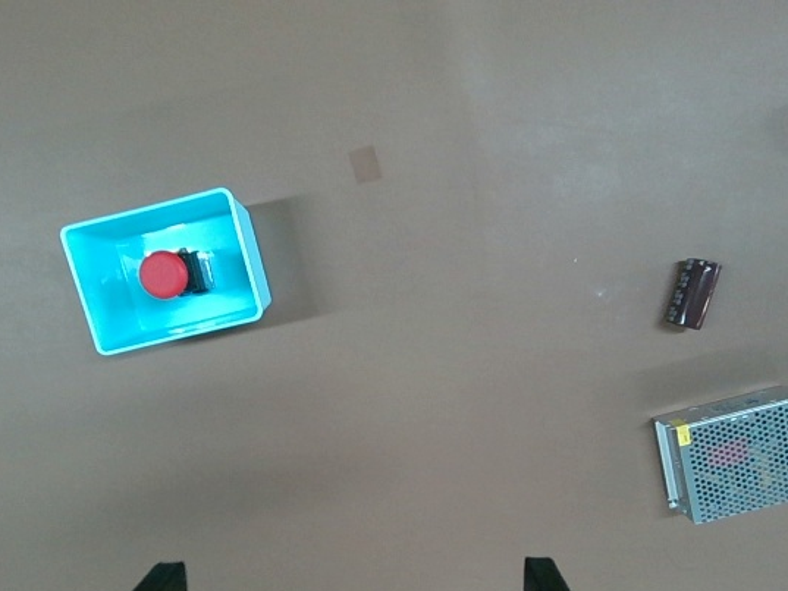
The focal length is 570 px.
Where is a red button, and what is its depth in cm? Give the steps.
Location: (163, 272)
Endpoints: (140, 274), (187, 274)
Span in pixels = 187 − 140 = 47 px
Physical span ≈ 3.8 cm
Depth = focal length × physical span ÷ span in pixels = 570 × 3.8 ÷ 47 = 46.1 cm
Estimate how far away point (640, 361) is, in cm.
54.0
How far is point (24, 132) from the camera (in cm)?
51.1
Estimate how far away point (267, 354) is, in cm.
54.2
